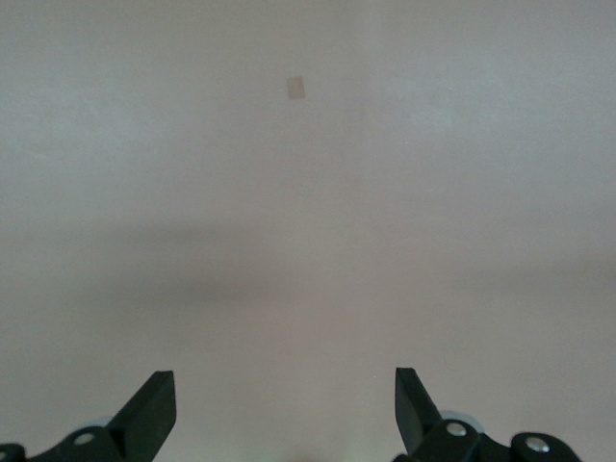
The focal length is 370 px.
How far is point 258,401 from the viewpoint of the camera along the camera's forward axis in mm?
643

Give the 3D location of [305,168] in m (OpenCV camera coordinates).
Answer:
(-0.008, -0.097, 0.548)

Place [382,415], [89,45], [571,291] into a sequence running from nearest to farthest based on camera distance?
[89,45] → [571,291] → [382,415]

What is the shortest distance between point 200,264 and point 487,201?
1.470 feet

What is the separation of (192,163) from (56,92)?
0.214m

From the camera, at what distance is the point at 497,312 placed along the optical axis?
1.952 ft

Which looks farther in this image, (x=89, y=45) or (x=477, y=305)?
(x=477, y=305)

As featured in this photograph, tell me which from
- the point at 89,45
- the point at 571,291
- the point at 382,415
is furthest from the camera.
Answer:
the point at 382,415

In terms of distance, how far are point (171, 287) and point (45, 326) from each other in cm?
23.1

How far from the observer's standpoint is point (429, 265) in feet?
1.899

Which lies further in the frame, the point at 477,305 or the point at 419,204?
the point at 477,305

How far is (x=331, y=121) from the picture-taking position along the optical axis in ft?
1.746

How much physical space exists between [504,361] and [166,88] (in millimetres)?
678

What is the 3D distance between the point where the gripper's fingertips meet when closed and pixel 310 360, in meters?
0.481

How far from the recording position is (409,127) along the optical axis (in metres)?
0.532

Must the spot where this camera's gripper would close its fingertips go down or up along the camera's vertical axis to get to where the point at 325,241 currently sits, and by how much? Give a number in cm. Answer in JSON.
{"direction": "up", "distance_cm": 5.3}

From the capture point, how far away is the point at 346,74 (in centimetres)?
51.7

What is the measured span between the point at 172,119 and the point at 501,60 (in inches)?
18.46

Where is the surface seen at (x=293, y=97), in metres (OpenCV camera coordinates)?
(-0.025, -0.194, 0.525)

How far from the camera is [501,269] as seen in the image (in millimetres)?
578

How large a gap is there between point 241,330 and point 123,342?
0.200m

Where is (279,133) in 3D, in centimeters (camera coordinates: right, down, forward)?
(-4.5, -14.7, 53.7)

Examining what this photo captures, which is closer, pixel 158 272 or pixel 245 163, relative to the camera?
pixel 245 163

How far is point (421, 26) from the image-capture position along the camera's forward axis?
1.643 ft

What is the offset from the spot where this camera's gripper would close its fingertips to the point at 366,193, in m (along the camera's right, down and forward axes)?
(0.092, -0.124, 0.391)

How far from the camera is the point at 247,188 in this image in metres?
0.557

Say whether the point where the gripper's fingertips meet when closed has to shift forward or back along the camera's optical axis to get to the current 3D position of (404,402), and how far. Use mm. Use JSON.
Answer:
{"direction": "back", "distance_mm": 30}
